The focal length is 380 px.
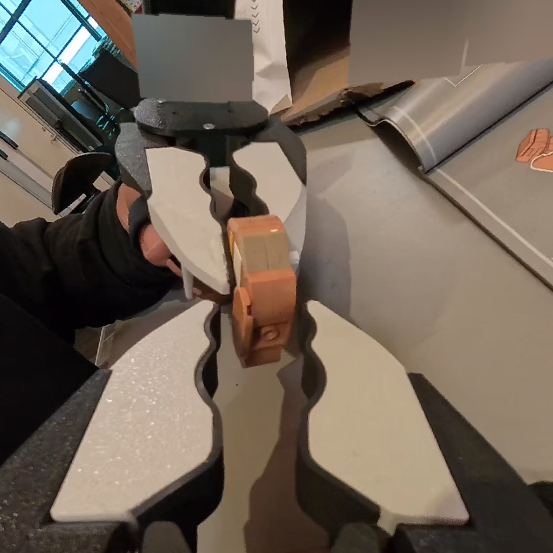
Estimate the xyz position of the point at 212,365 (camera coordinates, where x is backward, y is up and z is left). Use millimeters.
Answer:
(-100, -25, 18)

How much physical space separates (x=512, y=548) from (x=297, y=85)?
18.90 inches

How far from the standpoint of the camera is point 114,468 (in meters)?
0.06

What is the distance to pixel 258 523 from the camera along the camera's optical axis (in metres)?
0.15

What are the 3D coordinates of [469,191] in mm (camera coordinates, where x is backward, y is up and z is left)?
(-202, 39, -96)

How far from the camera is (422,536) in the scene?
0.06 m

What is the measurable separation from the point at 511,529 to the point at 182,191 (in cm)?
15.7

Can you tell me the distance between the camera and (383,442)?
0.238 feet

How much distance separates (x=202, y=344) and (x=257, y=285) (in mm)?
32

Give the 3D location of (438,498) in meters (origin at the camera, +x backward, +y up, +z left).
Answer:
(-0.062, -0.039, -0.028)

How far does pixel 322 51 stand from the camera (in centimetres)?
47.9

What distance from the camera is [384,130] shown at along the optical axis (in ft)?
0.97

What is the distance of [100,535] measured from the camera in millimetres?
52

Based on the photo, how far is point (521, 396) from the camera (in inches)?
5.18

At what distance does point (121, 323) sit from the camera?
37.7 centimetres
